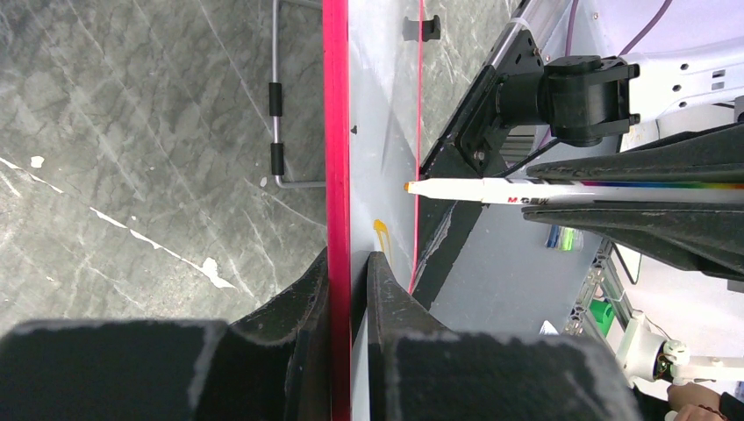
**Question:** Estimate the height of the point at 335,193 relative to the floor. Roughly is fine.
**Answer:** ~22 centimeters

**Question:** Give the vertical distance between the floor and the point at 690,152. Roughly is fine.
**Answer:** ~27 centimeters

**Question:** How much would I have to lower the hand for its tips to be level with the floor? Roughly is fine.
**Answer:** ~18 centimeters

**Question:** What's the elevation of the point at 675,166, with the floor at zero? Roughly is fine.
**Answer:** ~27 centimeters

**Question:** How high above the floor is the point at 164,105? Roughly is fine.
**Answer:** ~0 centimeters

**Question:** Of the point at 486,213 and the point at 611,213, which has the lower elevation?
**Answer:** The point at 486,213

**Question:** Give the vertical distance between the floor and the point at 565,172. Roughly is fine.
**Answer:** ~24 centimeters

